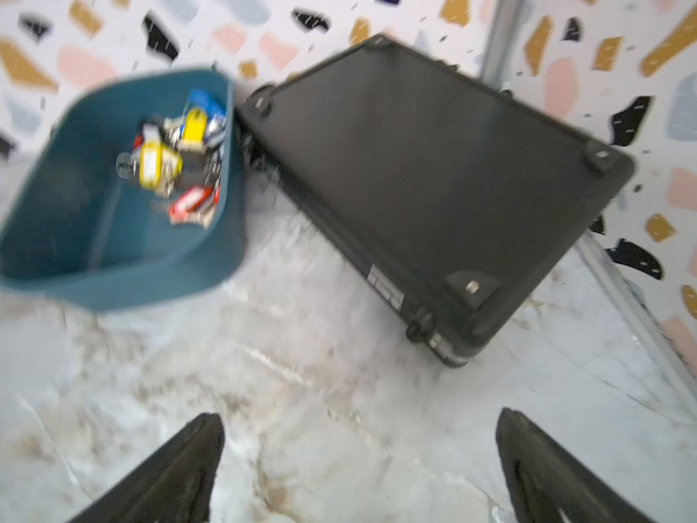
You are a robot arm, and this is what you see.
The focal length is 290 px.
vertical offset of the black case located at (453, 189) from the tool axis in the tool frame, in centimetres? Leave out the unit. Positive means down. -3.6
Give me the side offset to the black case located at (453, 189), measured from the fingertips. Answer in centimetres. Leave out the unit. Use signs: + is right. +6.4
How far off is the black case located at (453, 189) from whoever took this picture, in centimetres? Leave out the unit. 21.2
